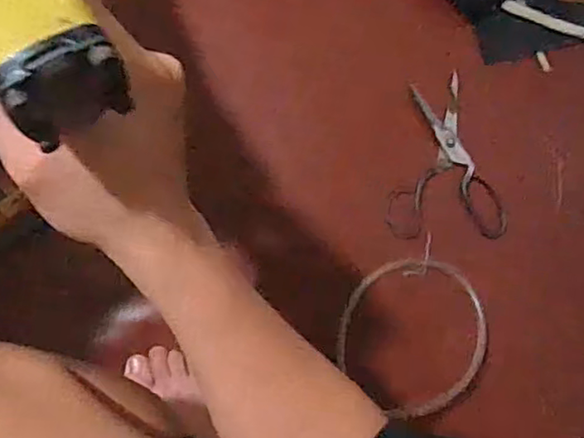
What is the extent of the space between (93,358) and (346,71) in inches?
16.23

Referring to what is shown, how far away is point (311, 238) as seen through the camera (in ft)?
2.258

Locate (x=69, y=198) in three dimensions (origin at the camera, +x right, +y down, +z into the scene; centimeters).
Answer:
(-9.9, -0.9, 27.3)

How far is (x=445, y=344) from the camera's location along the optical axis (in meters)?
0.663

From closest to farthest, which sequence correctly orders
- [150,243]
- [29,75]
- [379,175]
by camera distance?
1. [29,75]
2. [150,243]
3. [379,175]

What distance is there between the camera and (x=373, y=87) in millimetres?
701

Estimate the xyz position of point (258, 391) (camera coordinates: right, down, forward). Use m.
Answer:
(-0.019, 0.093, 0.333)

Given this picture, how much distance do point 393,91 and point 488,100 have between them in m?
0.114

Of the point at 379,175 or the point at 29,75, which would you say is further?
the point at 379,175

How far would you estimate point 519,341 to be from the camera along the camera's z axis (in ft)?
2.360

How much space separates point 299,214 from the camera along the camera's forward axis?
69.0 centimetres

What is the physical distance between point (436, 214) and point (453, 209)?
2.2 centimetres

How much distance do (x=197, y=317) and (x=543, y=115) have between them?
55.7cm

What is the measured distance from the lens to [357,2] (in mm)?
698

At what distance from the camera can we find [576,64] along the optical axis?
0.734m

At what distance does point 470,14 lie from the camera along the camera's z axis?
72.2cm

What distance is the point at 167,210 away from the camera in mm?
297

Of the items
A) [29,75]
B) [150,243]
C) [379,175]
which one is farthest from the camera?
[379,175]

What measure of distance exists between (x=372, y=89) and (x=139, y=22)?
0.261 m

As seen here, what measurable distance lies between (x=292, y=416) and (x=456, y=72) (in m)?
0.508

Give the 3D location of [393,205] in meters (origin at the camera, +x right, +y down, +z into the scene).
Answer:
(0.111, -0.013, 0.693)
